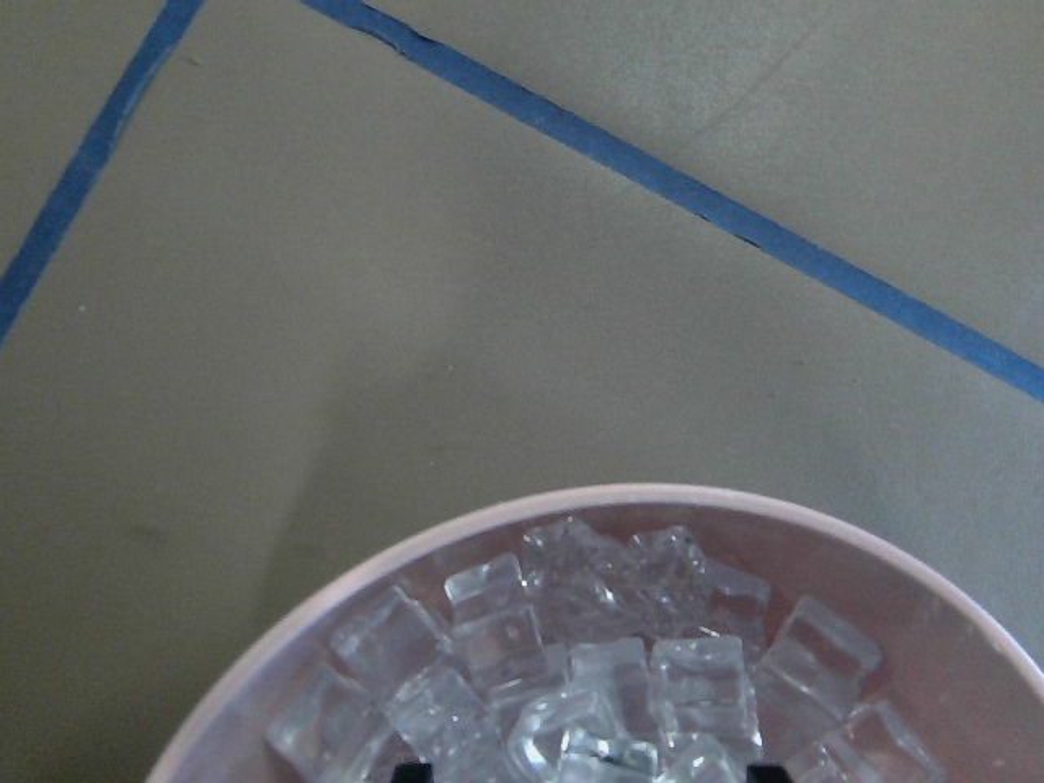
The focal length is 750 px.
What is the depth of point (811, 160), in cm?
24.8
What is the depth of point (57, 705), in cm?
22.4
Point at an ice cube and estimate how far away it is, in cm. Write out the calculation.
Location: (809, 676)
Opposite edges: (767, 743), (848, 622)
Apparent size = sqrt((848 - 767)^2 + (743 - 622)^2) = 146 px
Real size ≈ 3.6 cm
Depth = focal length * real size / apparent size = 750 * 3.6 / 146 = 18.5 cm
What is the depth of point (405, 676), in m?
0.179
